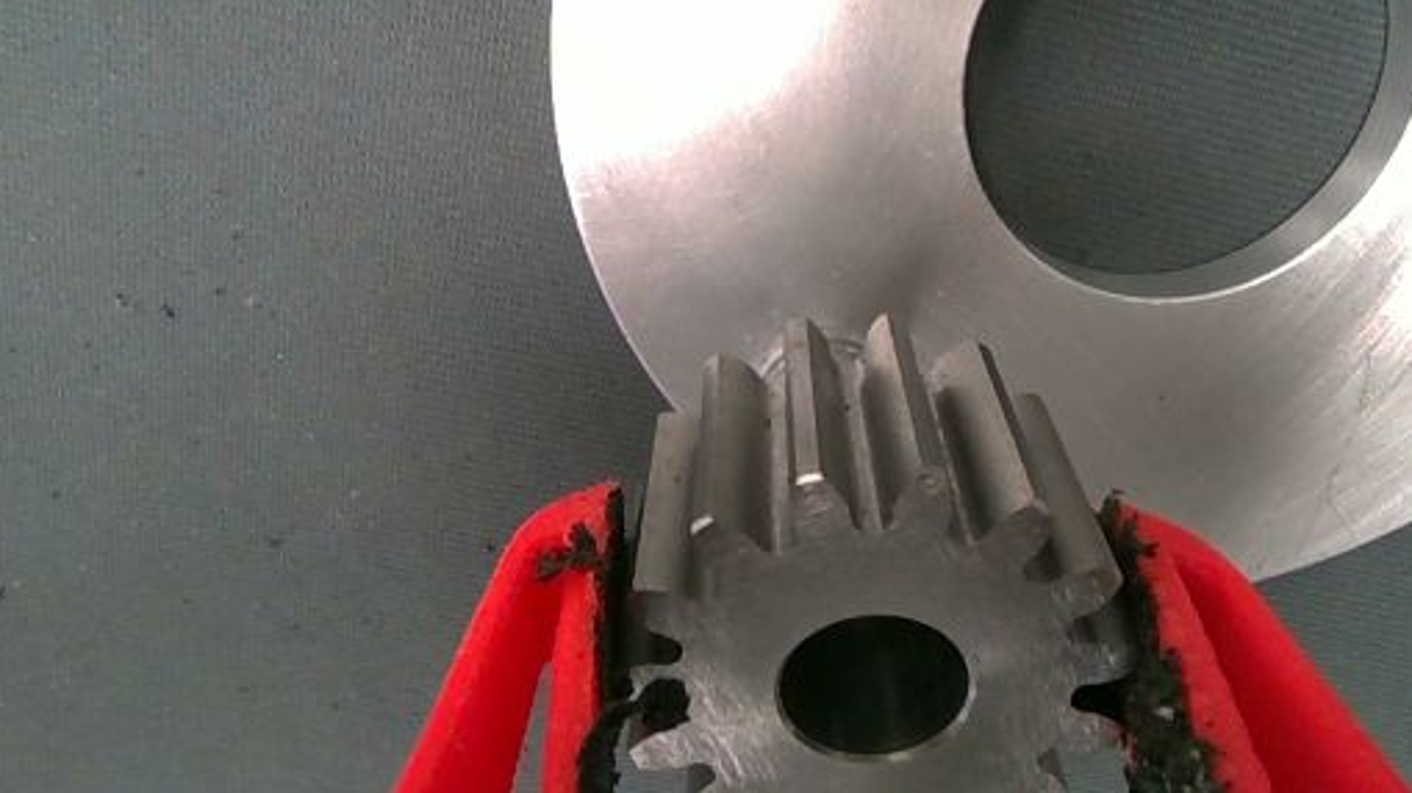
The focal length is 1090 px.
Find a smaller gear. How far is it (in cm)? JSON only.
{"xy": [869, 669], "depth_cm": 8.9}
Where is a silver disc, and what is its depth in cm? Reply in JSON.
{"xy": [739, 153], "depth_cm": 11.7}
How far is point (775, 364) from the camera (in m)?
0.126
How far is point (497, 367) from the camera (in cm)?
13.3
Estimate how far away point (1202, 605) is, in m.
0.078
